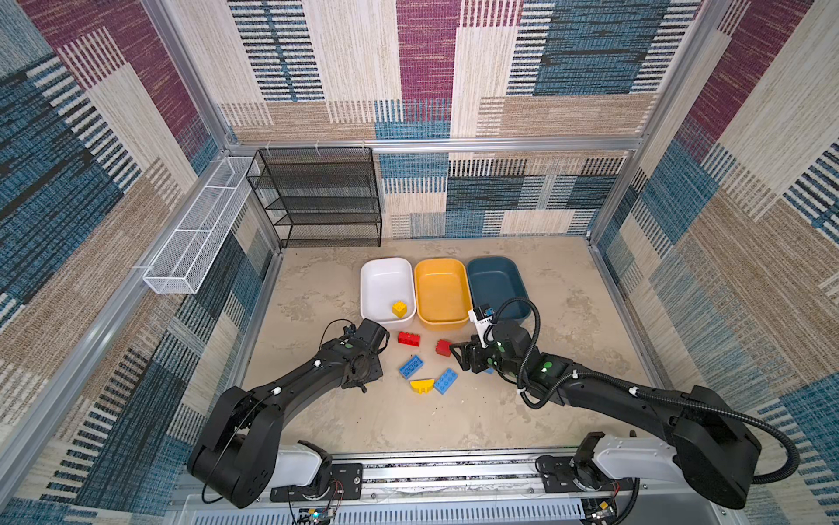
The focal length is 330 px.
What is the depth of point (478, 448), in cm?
80.4
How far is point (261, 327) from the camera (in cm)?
101.6
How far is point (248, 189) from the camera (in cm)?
89.9
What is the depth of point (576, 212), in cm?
118.8
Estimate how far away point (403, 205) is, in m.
1.15
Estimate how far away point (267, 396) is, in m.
0.47
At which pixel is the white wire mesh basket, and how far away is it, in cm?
(230, 183), 91.2 cm
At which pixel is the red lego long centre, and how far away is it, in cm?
(403, 337), 96.2 cm
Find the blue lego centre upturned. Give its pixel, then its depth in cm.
(412, 365), 90.8 cm
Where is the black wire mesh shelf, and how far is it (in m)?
(312, 197), 1.122 m
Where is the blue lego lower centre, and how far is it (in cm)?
(448, 378), 88.7 cm
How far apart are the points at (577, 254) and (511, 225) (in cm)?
25.5
